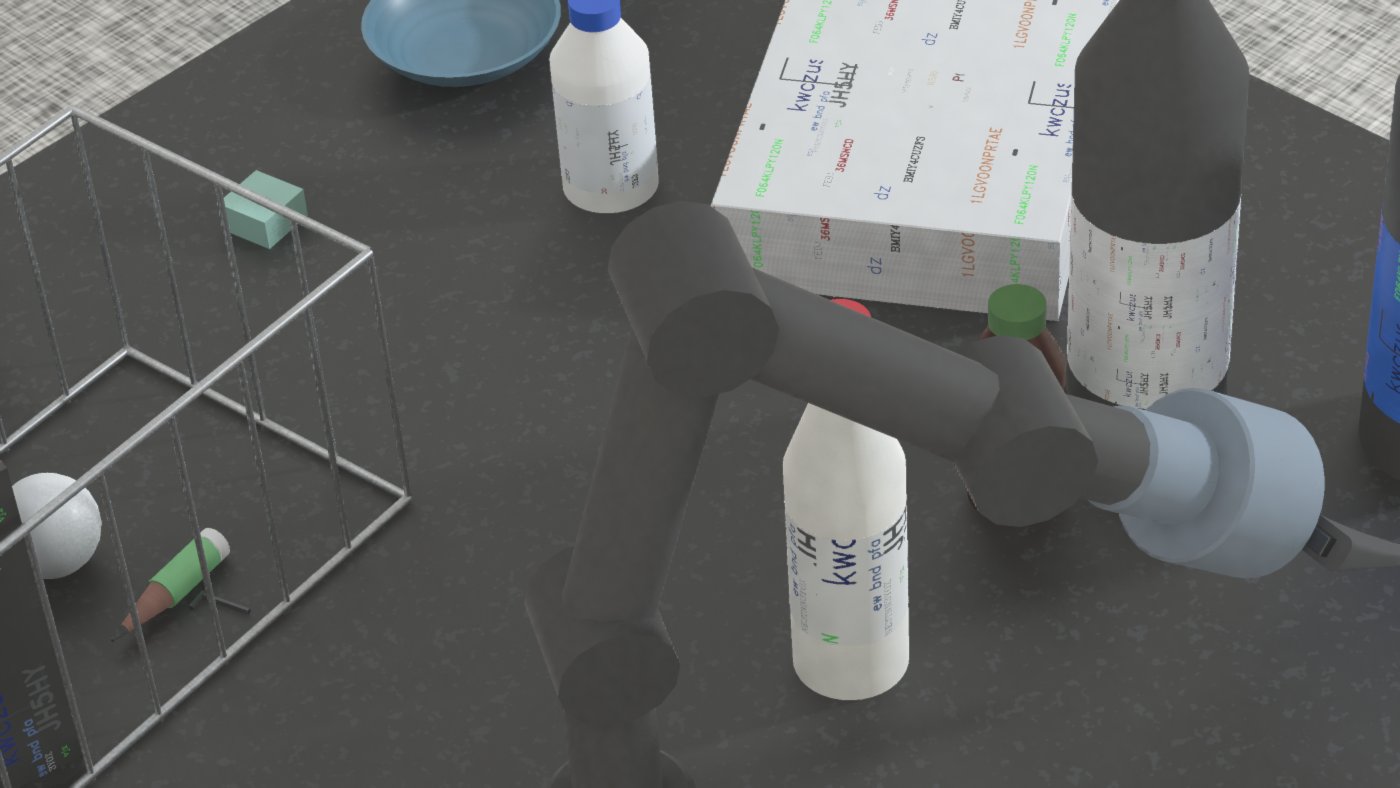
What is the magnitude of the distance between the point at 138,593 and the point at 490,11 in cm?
53.5

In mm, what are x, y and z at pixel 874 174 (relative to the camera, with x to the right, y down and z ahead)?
(100, -126, 1913)

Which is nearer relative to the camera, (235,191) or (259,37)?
(235,191)

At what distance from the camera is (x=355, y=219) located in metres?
2.004

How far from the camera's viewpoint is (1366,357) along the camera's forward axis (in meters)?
1.780

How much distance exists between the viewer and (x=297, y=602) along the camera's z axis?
1.767m

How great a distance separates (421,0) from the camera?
2.143 m

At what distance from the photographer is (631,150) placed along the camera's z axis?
1.969m

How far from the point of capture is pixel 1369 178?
198.0 cm

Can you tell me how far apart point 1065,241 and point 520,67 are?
39.1cm

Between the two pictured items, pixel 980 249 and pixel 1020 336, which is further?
pixel 980 249

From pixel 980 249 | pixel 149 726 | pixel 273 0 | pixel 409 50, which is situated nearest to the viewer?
pixel 149 726

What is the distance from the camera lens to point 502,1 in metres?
2.143

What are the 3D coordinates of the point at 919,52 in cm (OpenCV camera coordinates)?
(13.2, -20.5, 199.7)

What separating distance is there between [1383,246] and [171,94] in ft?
2.624

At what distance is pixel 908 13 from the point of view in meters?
2.027

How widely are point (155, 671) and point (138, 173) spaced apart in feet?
1.397
